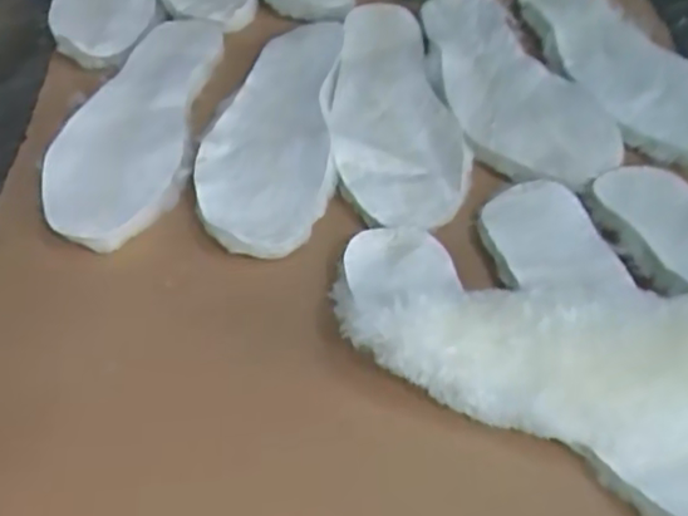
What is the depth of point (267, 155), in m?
0.520
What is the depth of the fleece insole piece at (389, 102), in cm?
53.4
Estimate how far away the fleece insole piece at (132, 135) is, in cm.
54.3
